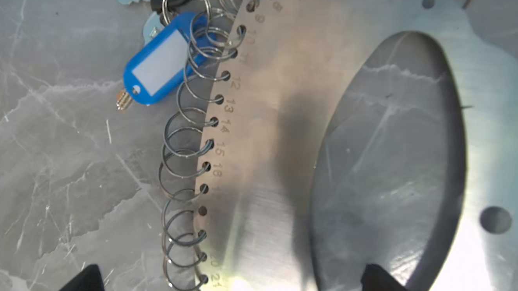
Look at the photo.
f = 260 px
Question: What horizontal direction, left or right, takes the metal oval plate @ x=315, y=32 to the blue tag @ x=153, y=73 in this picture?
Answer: left

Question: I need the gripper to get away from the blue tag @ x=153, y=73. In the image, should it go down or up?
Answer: down

